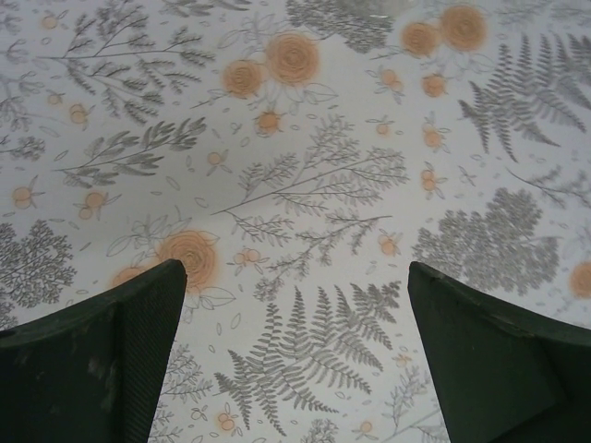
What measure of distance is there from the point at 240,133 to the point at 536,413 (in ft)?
0.80

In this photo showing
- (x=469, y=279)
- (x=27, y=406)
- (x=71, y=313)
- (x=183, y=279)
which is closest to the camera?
(x=27, y=406)

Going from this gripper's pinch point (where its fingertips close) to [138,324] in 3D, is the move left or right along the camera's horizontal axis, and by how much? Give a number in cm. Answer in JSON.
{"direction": "left", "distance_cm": 4.7}

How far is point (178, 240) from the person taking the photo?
0.864ft

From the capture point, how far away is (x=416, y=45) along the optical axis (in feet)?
0.96

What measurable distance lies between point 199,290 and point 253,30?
0.20m

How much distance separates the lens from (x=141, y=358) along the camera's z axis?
110 millimetres

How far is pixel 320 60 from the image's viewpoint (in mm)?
280

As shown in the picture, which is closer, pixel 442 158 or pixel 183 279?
pixel 183 279

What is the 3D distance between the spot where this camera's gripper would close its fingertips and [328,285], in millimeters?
134

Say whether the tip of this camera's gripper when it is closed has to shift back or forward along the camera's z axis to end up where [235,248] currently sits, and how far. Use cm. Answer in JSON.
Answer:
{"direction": "forward", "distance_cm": 11.9}

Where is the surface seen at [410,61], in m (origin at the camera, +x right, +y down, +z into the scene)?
(0.096, -0.130, 0.291)

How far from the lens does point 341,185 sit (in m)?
0.28

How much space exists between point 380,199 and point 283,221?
0.260 feet

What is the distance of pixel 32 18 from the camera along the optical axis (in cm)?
25.3

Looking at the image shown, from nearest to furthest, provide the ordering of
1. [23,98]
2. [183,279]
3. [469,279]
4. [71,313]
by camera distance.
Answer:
[71,313]
[183,279]
[23,98]
[469,279]

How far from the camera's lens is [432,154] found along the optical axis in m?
0.29

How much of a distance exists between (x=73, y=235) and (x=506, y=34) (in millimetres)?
379

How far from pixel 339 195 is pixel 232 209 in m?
0.08

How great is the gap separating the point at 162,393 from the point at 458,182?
0.917ft

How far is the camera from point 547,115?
306 millimetres

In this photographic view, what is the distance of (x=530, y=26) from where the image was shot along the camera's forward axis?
1.004 feet

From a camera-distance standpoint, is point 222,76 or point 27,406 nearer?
point 27,406

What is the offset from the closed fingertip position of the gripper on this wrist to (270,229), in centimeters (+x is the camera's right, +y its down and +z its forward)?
(-1.8, -1.3, 12.3)

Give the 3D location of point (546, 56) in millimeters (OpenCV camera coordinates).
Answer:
(218, -142, 307)

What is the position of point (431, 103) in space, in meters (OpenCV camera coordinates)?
(0.113, -0.096, 0.292)

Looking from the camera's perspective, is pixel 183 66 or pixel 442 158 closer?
pixel 183 66
